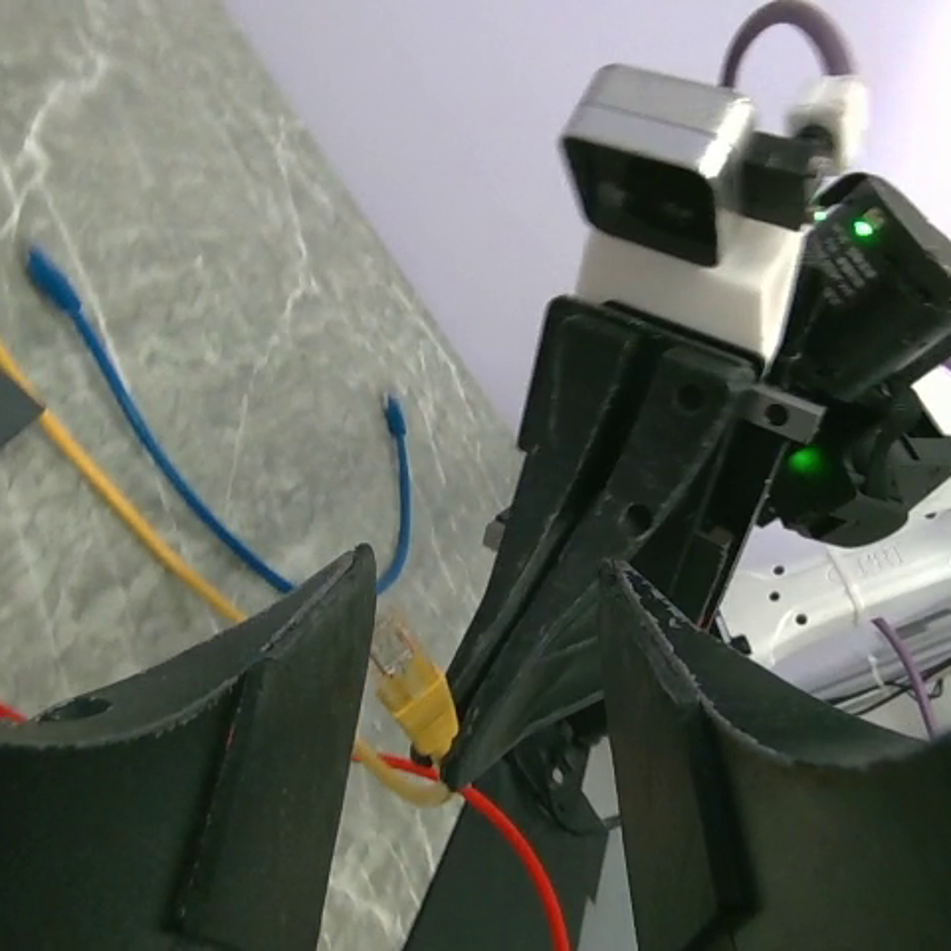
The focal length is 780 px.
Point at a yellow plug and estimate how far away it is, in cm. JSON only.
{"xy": [415, 694], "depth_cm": 16.9}
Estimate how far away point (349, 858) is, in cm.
36.0
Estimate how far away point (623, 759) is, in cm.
11.7
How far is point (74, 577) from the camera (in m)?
0.313
